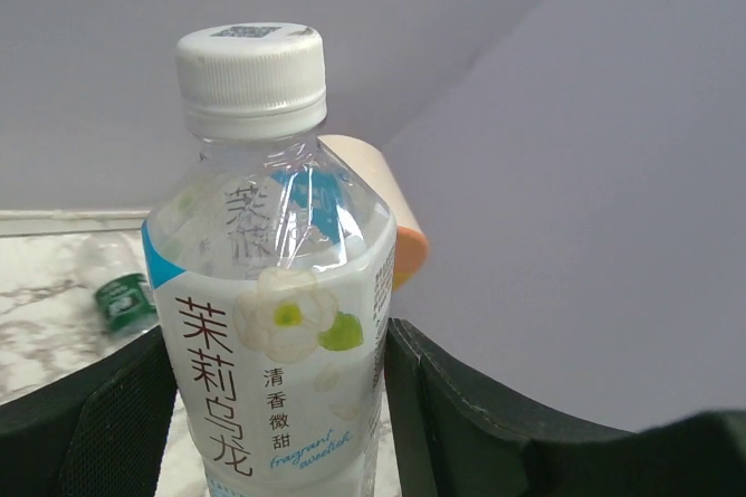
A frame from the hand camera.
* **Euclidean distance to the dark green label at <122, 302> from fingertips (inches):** 17.5
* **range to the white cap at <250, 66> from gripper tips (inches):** 3.2
